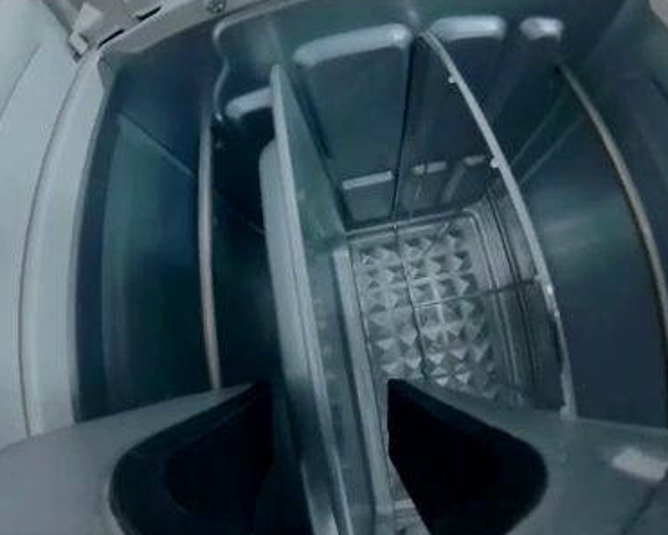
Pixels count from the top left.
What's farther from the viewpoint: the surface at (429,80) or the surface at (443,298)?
surface at (443,298)

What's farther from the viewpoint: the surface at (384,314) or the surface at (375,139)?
surface at (384,314)

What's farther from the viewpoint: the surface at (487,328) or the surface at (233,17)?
surface at (487,328)

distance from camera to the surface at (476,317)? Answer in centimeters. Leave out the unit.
25.1

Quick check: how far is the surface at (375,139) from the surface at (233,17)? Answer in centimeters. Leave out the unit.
9.4

